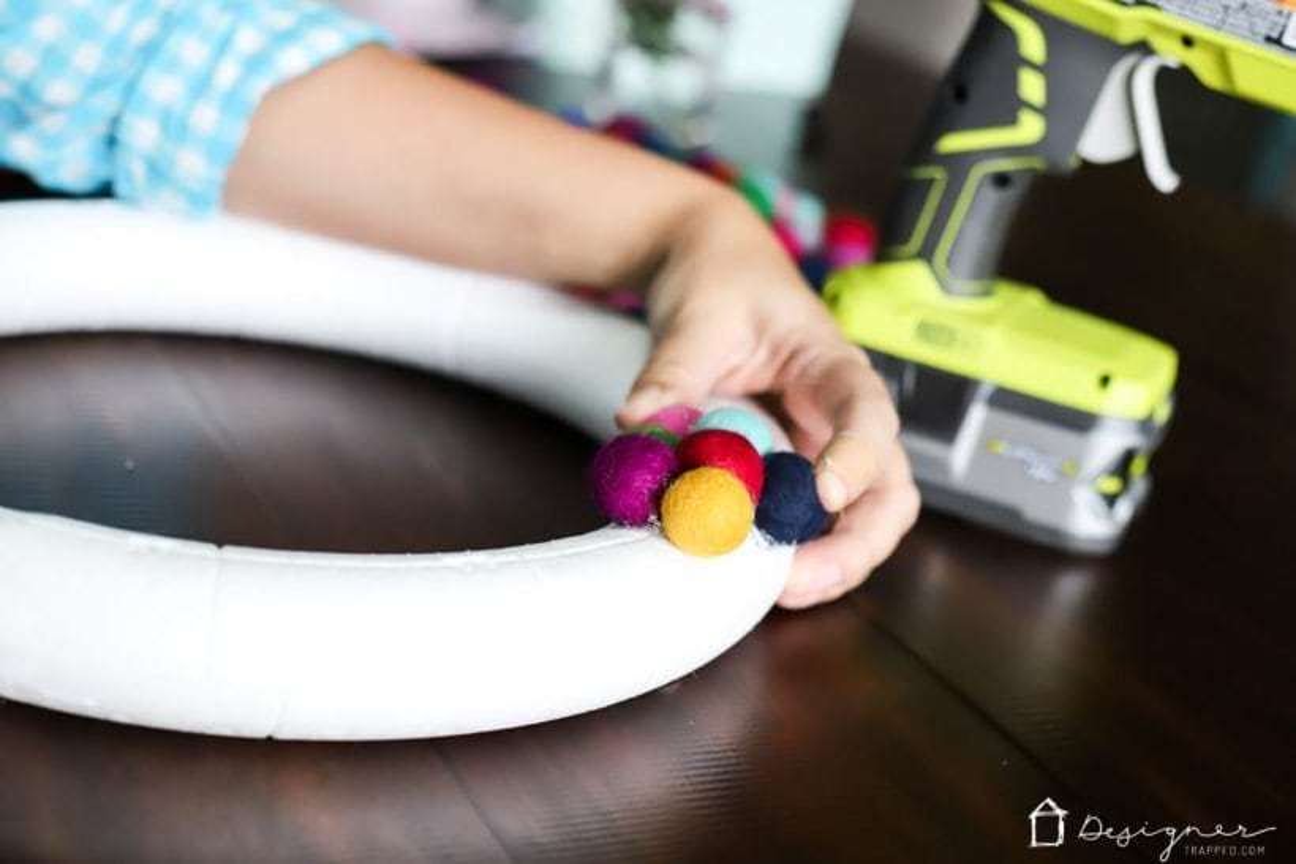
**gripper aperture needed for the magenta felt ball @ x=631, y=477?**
Approx. 2.4 centimeters.

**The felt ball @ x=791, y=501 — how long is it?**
Approx. 2.4 centimeters.

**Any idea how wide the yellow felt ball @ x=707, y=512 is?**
Approx. 2.4 centimeters.

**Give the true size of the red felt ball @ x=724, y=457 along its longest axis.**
Approx. 2.3 centimeters.

